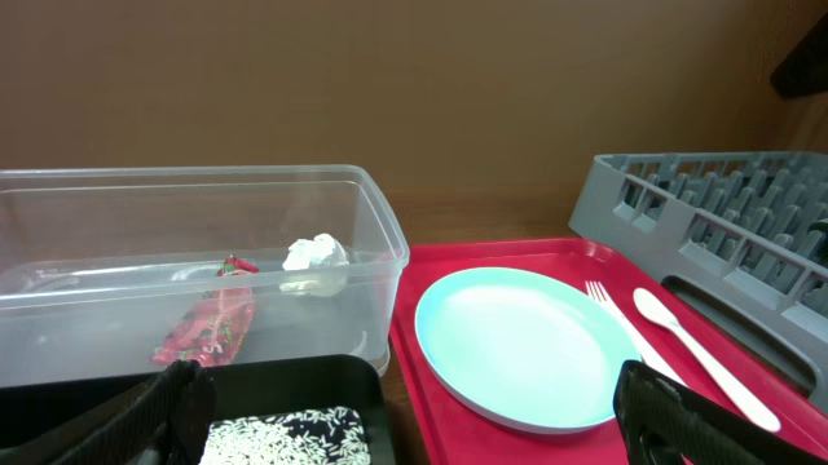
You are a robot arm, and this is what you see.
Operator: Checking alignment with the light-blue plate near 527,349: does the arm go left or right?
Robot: Right.
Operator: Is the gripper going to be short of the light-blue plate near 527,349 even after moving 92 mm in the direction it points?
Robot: Yes.
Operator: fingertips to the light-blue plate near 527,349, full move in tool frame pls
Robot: 95 mm right, then 171 mm down, then 205 mm forward.
